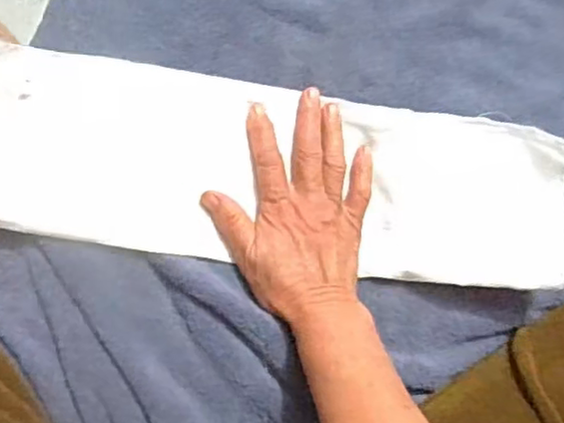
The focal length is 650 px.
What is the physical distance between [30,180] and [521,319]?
15.77 inches

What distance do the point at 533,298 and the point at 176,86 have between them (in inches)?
13.11

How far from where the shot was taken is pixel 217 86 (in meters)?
0.494

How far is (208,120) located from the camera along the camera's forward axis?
1.618ft

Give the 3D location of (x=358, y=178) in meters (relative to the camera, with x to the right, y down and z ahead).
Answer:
(0.059, -0.026, 0.510)

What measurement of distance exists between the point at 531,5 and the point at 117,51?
348 millimetres

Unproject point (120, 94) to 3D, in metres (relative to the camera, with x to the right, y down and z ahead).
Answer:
(-0.121, -0.088, 0.478)

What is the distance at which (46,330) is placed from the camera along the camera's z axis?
0.451 m

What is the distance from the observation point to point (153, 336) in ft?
1.505

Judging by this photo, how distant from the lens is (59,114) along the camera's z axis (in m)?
0.465

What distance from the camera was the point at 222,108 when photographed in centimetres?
49.5

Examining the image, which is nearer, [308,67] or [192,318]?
[192,318]

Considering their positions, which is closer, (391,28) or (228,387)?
(228,387)

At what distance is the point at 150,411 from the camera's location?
17.75 inches

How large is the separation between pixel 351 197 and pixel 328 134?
5.1 centimetres

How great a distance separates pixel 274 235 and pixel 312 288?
4.7 cm

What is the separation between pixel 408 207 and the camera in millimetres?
513

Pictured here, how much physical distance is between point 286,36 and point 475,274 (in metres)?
0.232

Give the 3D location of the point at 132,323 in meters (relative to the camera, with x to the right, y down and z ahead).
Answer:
(-0.106, 0.079, 0.455)

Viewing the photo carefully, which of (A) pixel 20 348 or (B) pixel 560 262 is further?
(B) pixel 560 262

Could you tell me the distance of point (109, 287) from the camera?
0.454 metres
